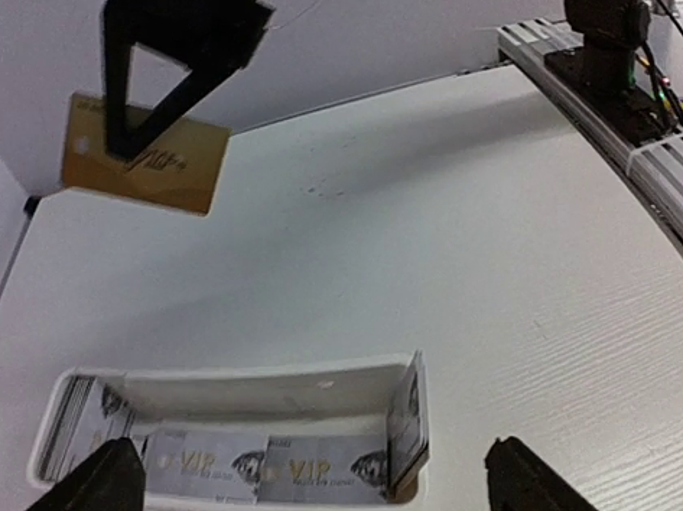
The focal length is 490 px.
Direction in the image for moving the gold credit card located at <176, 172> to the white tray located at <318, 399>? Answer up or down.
down

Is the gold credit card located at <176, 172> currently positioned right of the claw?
Nope

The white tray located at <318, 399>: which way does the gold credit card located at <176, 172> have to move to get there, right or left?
right

